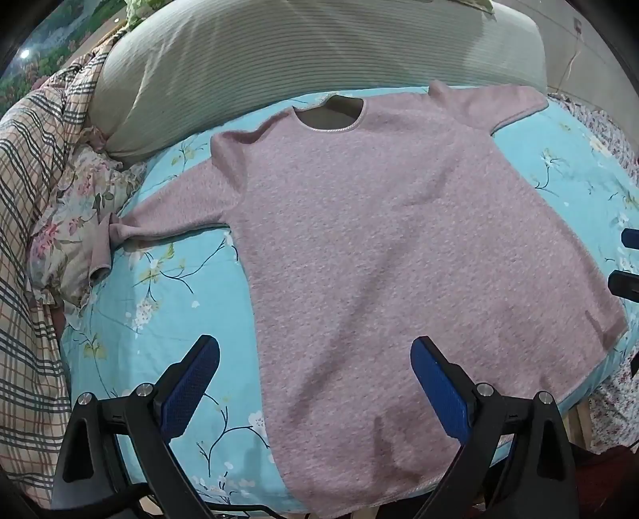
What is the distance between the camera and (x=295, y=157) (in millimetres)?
361

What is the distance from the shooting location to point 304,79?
0.42 m

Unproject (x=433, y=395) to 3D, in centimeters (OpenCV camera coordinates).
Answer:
(4.9, 5.4, 8.0)

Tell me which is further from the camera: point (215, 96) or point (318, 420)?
point (215, 96)

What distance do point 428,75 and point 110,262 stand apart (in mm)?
820

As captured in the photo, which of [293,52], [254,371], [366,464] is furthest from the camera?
[293,52]

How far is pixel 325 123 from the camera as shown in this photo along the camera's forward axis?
39.6 centimetres

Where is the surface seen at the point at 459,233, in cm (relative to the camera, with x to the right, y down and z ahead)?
(17.0, -3.4, 24.7)

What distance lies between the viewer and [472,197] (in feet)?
0.87

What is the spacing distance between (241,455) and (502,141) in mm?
579

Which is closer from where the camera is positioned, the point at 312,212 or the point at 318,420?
the point at 318,420

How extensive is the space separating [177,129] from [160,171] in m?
0.11

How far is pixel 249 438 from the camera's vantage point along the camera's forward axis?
180mm

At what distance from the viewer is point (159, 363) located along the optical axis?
0.24m

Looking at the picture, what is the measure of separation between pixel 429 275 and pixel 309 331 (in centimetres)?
13.4

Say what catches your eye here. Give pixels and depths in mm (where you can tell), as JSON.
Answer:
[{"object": "large ribbed grey-green pillow", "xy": [300, 52], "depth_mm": 369}, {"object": "turquoise floral sheet", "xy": [168, 288], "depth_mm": 293}, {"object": "floral pillow", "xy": [76, 224]}, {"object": "plaid quilt", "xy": [23, 238]}]

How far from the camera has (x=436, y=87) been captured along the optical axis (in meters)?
0.37

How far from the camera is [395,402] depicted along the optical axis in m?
0.18
